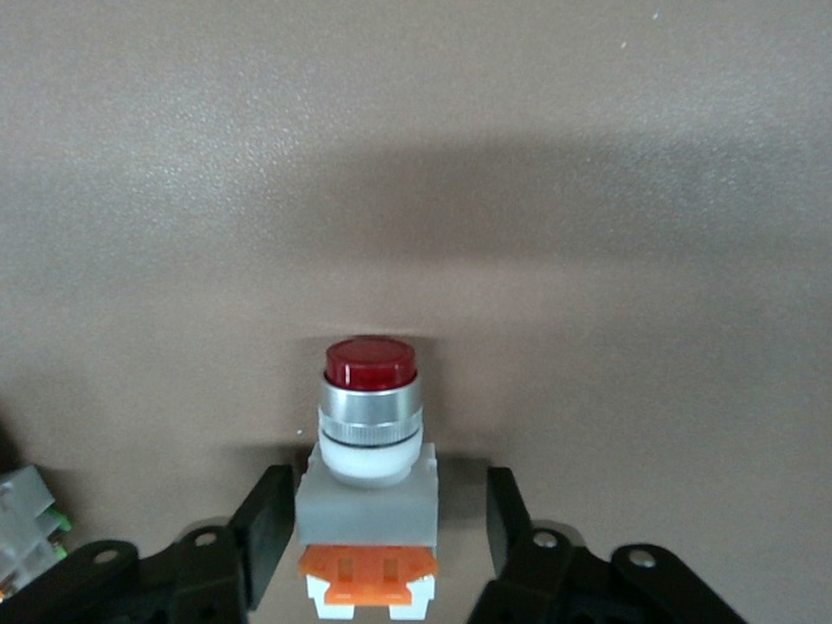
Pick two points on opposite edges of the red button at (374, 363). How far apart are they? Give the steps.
Physical size: about 2.2 cm
Edge pixels: (326, 363), (415, 363)
Apparent size = 415 - 326 = 89 px
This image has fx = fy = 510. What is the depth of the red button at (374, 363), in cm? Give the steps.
Depth = focal length * physical size / apparent size = 510 * 2.2 / 89 = 12.6 cm
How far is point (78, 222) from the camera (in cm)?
13.6
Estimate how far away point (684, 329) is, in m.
0.147
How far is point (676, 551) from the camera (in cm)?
16.7
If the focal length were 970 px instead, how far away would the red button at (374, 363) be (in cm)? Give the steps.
Depth = focal length * physical size / apparent size = 970 * 2.2 / 89 = 24.0 cm
